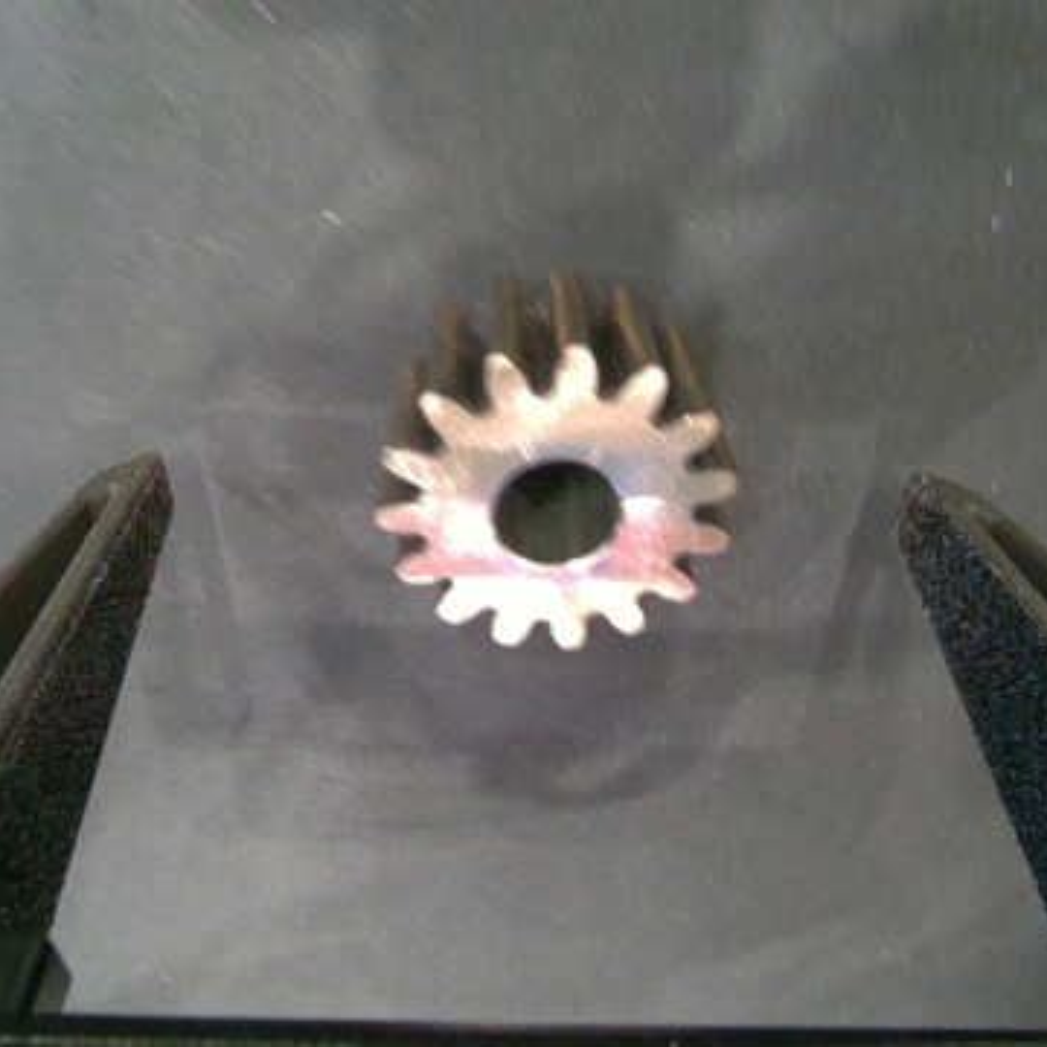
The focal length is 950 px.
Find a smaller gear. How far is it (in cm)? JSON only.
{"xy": [562, 475], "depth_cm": 11.2}
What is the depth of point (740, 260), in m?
0.118
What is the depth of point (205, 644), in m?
0.157
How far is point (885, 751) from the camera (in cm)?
16.8
